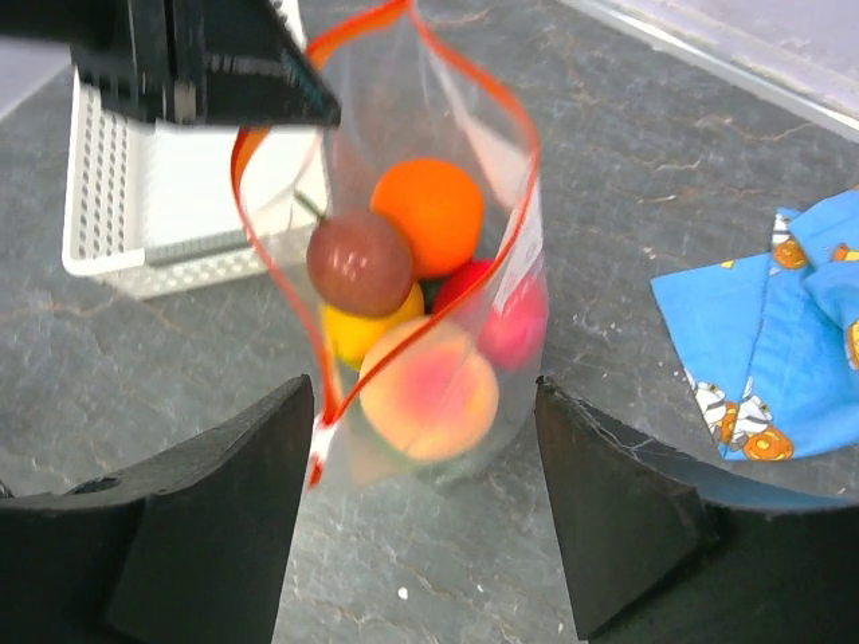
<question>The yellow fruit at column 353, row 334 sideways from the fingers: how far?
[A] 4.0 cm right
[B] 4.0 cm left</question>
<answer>B</answer>
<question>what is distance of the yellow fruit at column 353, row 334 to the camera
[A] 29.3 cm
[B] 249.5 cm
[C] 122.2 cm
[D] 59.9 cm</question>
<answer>A</answer>
